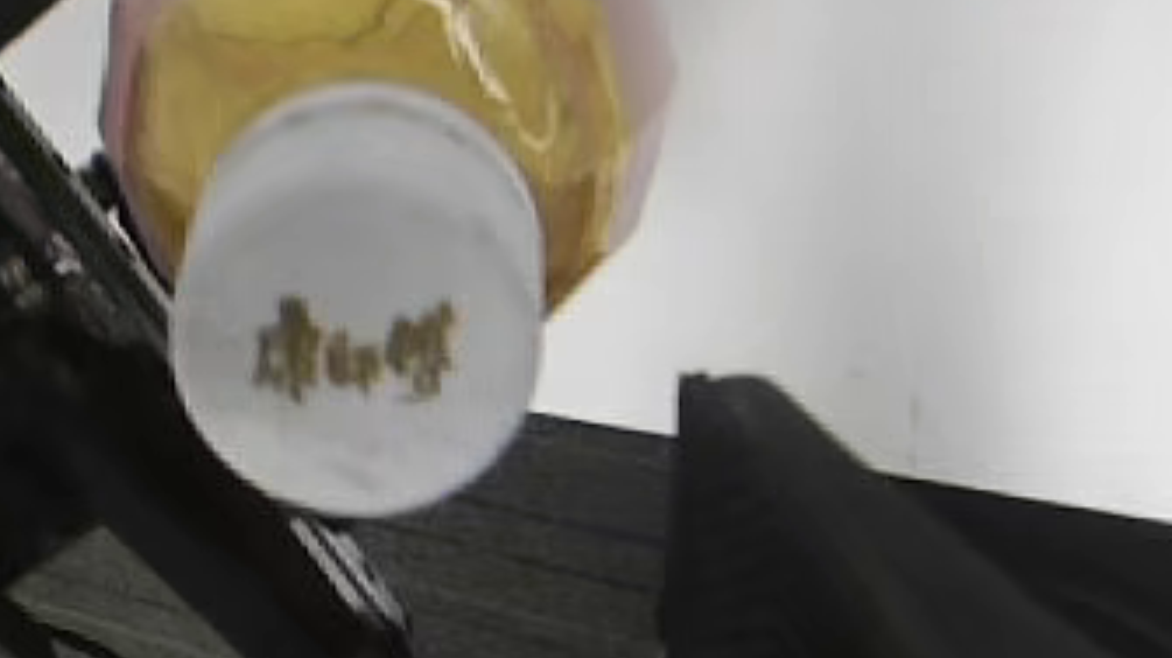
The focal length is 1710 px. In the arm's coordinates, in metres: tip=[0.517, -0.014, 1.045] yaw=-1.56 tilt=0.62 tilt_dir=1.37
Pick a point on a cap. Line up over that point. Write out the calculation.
Cap: pixel (362, 302)
Going straight down, the gripper lands at: (396, 449)
Offset right in the image: about -0.003 m
Offset up in the image: about 0.011 m
Image right, in the arm's axes = (cos(yaw), sin(yaw)) = (cos(-1.56), sin(-1.56)) = (0.011, -1.000)
Image up, in the arm's axes = (-sin(yaw), cos(yaw)) = (1.000, 0.011)
Move = offset right * image right + offset up * image up = -0.003 * (0.011, -1.000) + 0.011 * (1.000, 0.011) = (0.011, 0.003) m
Goal = tip + move = (0.517, -0.014) + (0.011, 0.003) = (0.528, -0.011) m
Length of the move = sqrt(0.011^2 + 0.003^2) = 0.011 m
Lined up before moving (within 0.02 m)? 0.011 < 0.02, so yes
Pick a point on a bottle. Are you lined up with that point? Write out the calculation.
Bottle: pixel (404, 54)
Going straight down, the gripper lands at: (396, 449)
Offset right in the image: about -0.015 m
Offset up in the image: about 0.023 m
Image right, in the arm's axes = (cos(yaw), sin(yaw)) = (cos(-1.56), sin(-1.56)) = (0.011, -1.000)
Image up, in the arm's axes = (-sin(yaw), cos(yaw)) = (1.000, 0.011)
Move = offset right * image right + offset up * image up = -0.015 * (0.011, -1.000) + 0.023 * (1.000, 0.011) = (0.023, 0.015) m
Goal = tip + move = (0.517, -0.014) + (0.023, 0.015) = (0.540, 0.001) m
Length of the move = sqrt(0.023^2 + 0.015^2) = 0.027 m
Lined up (within 0.02 m)? 0.027 >= 0.02, so no
